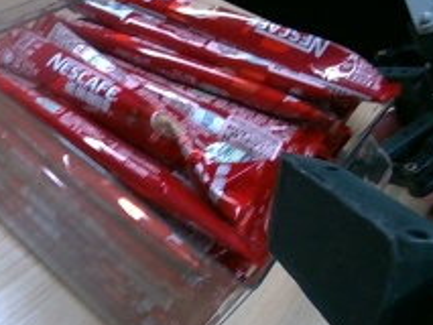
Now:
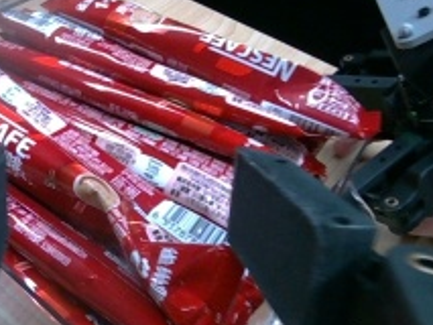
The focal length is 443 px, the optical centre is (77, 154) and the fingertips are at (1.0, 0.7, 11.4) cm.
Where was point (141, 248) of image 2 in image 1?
[203, 163]
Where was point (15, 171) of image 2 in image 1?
[103, 112]
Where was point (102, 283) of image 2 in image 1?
[172, 190]
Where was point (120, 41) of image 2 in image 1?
[180, 25]
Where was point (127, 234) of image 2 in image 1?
[192, 152]
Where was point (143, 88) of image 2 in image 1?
[200, 58]
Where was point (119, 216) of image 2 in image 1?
[186, 139]
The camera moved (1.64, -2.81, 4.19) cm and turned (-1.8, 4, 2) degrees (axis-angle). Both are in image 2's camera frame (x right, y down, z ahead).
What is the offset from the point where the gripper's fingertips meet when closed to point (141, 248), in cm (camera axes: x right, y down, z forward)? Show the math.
Match in image 1: (203, 163)
Lens distortion: small
Corrected for the turn = (203, 163) rotated by (1.8, -4, -2) degrees = (170, 145)
Parallax in y = 145 − 248 = -103 px
Pixels from centre = 145 − 154 = -9 px
Depth = (focal length × move down − pixels from centre × move ahead) ÷ parallax = (443 × (-2.81) − (-9) × 4.19) ÷ (-103) = (-1244.83 − (-37.71)) ÷ (-103) = -1207.12 ÷ (-103) = 11.7 cm
Right of the camera = (x − centre x) × depth ÷ focal length = (141 − 77) × 11.7 ÷ 443 = 1.7 cm
Down from the camera = (y − centre y) × depth ÷ focal length = (248 − 154) × 11.7 ÷ 443 = 2.5 cm
From the fingertips = (right, down, depth) − fingertips = (1.7, 2.5, 11.7) − (1.0, 0.7, 11.4) = (0.7, 1.8, 0.3) cm
Between the fingers? maybe
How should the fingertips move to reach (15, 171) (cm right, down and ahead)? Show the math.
Match in image 1: (103, 112)
Lens distortion: small
Corrected for the turn = (103, 112) rotated by (1.8, -4, -2) degrees = (70, 98)
Parallax in y = 98 − 171 = -73 px
Pixels from centre = 98 − 154 = -56 px
Depth = (focal length × move down − pixels from centre × move ahead) ÷ parallax = (443 × (-2.81) − (-56) × 4.19) ÷ (-73) = (-1244.83 − (-234.64)) ÷ (-73) = -1010.19 ÷ (-73) = 13.8 cm
Right of the camera = (x − centre x) × depth ÷ focal length = (15 − 77) × 13.8 ÷ 443 = -1.9 cm
Down from the camera = (y − centre y) × depth ÷ focal length = (171 − 154) × 13.8 ÷ 443 = 0.5 cm
From the fingertips = (right, down, depth) − fingertips = (-1.9, 0.5, 13.8) − (1.0, 0.7, 11.4) = (-2.9, -0.2, 2.4) cm
Between the fingers? no
